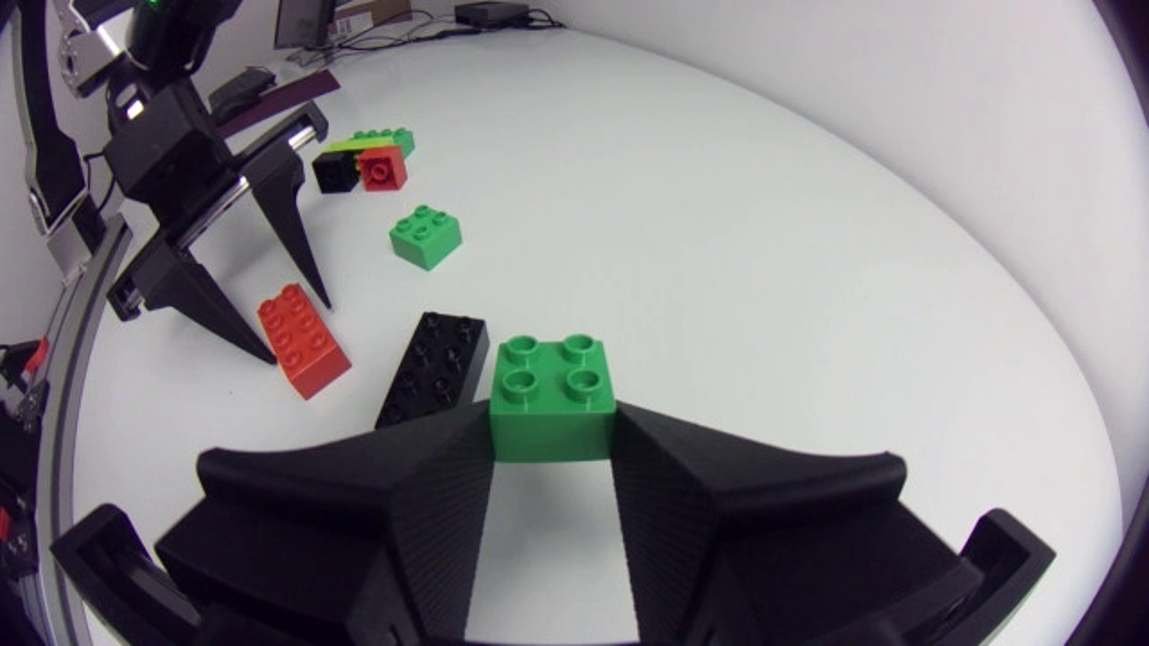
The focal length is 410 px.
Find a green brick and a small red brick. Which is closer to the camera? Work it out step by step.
Green brick: at (552, 395), depth ≈ 10.3 cm
Small red brick: at (313, 359), depth ≈ 16.5 cm
Comparison: 10.3 < 16.5
Answer: green brick
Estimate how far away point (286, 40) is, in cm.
80.4
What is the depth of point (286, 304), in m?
0.19
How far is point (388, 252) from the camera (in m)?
0.24
